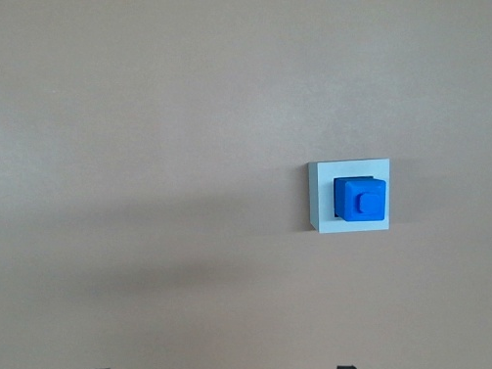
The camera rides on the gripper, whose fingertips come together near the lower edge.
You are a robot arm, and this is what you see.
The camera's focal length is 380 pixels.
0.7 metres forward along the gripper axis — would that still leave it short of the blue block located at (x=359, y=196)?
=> no
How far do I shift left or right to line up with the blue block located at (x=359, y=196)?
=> right 0.128 metres
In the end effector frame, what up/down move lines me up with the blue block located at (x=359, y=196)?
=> up 0.063 metres
